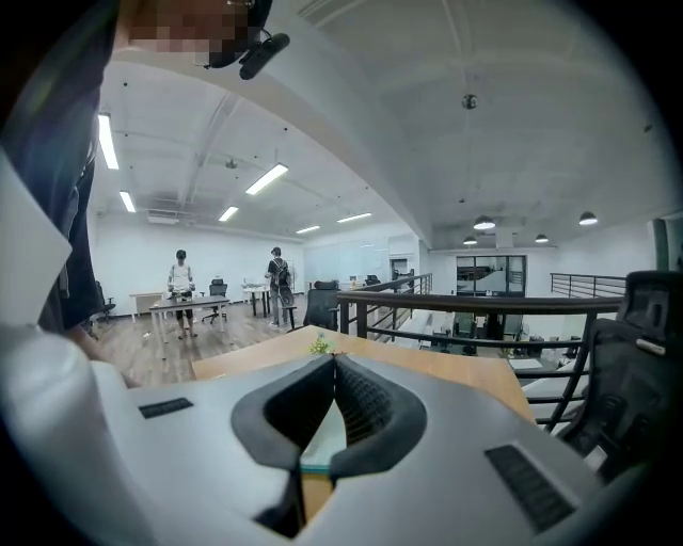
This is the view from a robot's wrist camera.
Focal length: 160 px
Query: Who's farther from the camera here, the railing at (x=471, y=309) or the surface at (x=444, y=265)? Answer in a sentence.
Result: It would be the surface at (x=444, y=265).
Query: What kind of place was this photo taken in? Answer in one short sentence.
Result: It was taken indoors in an office-like room with an open lower level.
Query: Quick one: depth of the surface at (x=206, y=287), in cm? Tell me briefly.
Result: Approximately 389 cm.
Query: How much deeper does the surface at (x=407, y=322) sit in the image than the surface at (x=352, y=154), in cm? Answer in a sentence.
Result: The gap is 150 cm.
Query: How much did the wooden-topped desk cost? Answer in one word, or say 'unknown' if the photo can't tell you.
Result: Unknown
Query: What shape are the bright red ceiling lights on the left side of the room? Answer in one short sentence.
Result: The ceiling lights there aren't red; they are white and shaped like long bars.
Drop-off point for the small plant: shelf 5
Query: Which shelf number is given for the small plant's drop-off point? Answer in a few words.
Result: Shelf 5
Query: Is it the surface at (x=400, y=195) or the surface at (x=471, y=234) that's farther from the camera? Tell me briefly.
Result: The surface at (x=471, y=234), I'd say.
